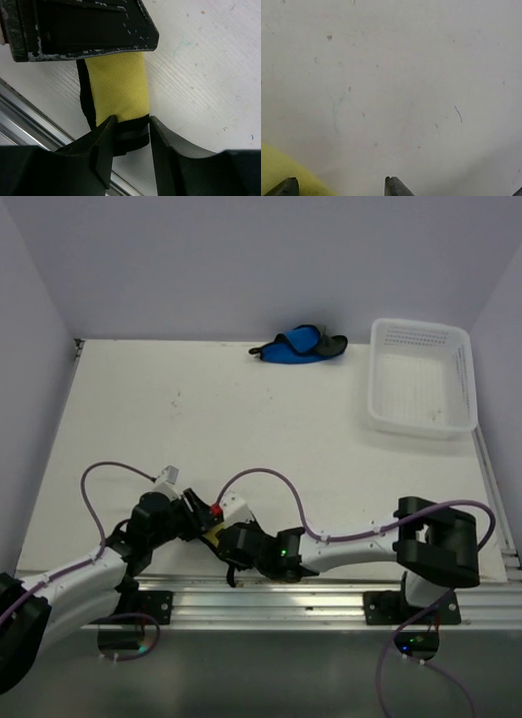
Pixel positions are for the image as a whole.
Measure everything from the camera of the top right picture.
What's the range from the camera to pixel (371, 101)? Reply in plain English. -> The depth of pixel (371, 101) is 214 mm.
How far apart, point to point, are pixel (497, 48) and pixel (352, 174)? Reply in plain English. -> Measured in 3D, the distance from pixel (497, 48) to pixel (352, 174) is 269 mm.
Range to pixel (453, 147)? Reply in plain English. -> Pixel (453, 147) has a depth from the camera of 321 mm.
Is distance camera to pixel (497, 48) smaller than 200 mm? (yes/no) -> No.
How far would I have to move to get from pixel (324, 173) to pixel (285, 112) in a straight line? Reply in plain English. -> The Euclidean distance from pixel (324, 173) to pixel (285, 112) measures 44 mm.
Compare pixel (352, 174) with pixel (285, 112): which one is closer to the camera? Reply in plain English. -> Between pixel (352, 174) and pixel (285, 112), the one more in the foreground is pixel (285, 112).
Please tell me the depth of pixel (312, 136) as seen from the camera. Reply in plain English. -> From the viewpoint of this photo, pixel (312, 136) is 173 mm away.
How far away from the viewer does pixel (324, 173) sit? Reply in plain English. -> Judging by eye, pixel (324, 173) is 182 mm from the camera.
